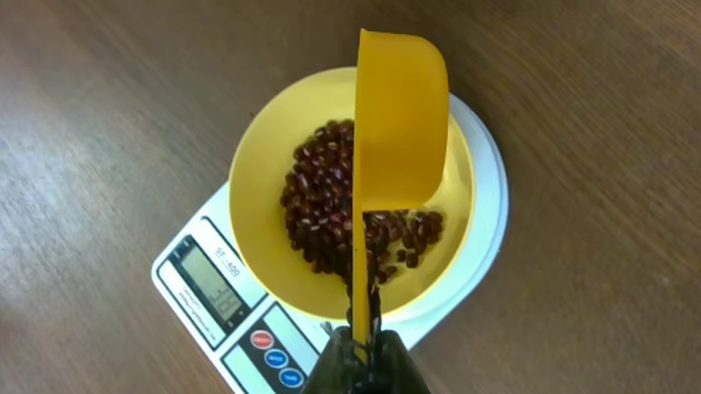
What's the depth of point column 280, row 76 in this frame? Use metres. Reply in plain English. From the lens, point column 280, row 76 is about 0.328 m away.
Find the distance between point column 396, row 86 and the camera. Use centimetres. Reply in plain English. The distance from the camera to point column 396, row 86 is 13.5 cm.
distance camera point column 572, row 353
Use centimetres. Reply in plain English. The distance from the camera to point column 572, row 353 is 26.0 cm.
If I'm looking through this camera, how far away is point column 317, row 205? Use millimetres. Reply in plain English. In this image, the depth of point column 317, row 205 is roughly 250 mm.
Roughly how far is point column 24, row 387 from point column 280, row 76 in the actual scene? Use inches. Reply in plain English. The distance separating point column 24, row 387 and point column 280, row 76 is roughly 11.6 in.
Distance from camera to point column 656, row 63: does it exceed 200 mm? Yes.
